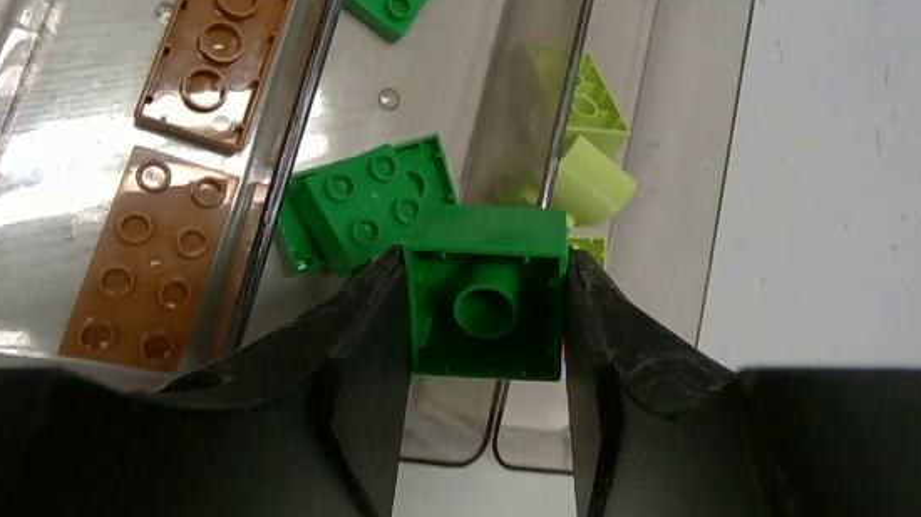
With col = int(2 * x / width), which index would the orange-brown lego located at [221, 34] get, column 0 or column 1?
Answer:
column 0
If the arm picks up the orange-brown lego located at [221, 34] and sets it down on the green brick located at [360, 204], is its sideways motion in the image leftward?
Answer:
no
